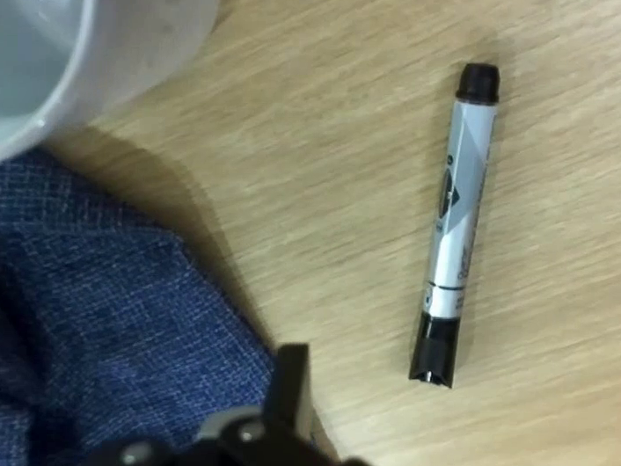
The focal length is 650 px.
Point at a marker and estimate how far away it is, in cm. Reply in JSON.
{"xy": [478, 91], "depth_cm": 22.8}
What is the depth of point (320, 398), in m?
0.300
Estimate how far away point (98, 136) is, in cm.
25.2
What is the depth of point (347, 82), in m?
0.242
